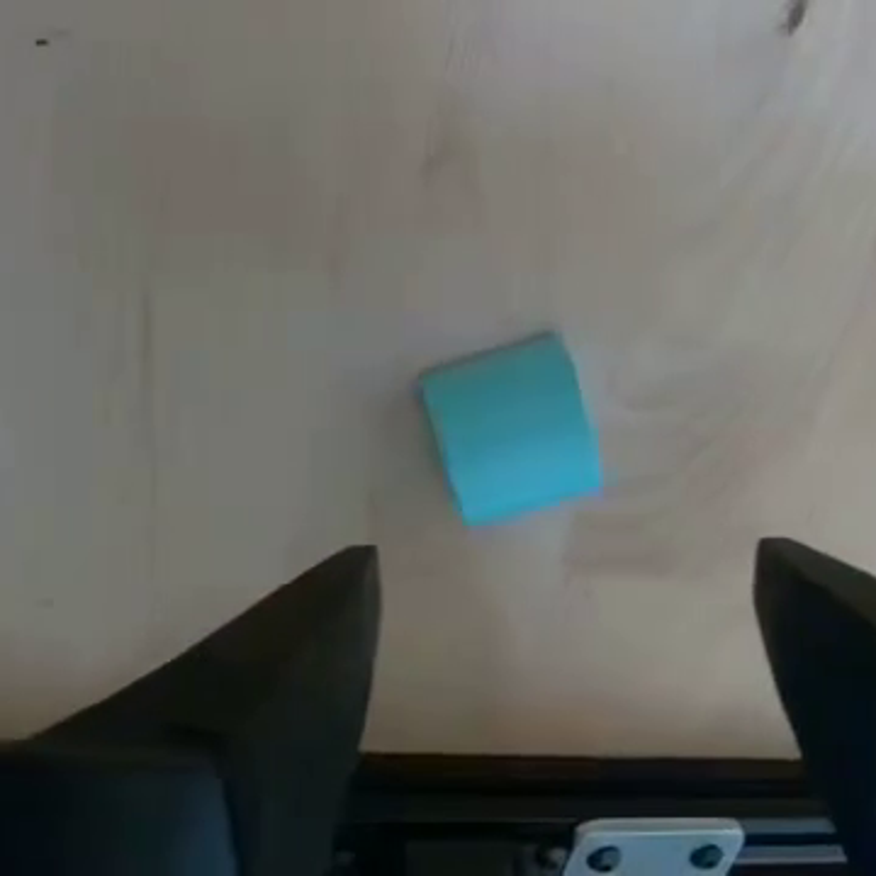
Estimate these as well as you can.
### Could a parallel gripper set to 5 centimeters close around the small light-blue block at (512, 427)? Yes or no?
Yes

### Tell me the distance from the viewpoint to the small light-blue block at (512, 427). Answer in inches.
The small light-blue block at (512, 427) sits about 6.0 inches away.

